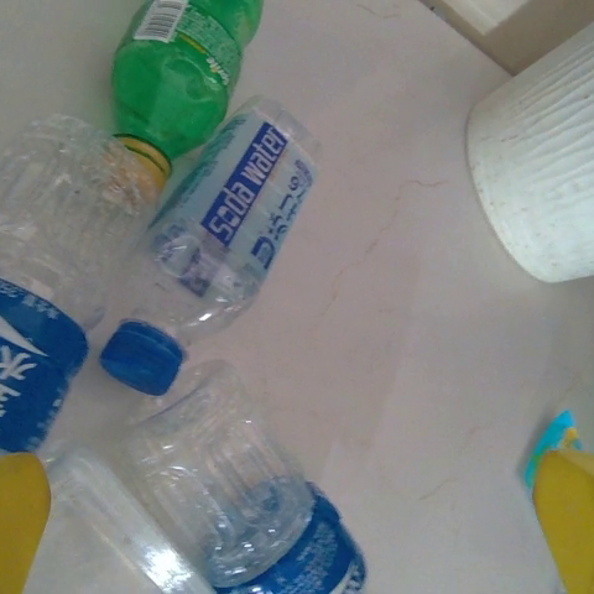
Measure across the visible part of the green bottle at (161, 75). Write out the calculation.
Real size: about 5.6 cm
Edges: (114, 57), (228, 100)
Size in the image = sqrt((228 - 114)^2 + (100 - 57)^2) = 122 px
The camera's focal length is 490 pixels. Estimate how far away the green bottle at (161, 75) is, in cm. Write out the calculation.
Distance = focal length * real size / size in the image = 490 * 5.6 / 122 = 22.5 cm
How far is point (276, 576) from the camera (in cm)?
18.5
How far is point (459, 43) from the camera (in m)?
0.539
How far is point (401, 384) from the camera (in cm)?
34.2
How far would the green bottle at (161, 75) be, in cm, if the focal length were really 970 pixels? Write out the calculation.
Distance = focal length * real size / size in the image = 970 * 5.6 / 122 = 44.5 cm
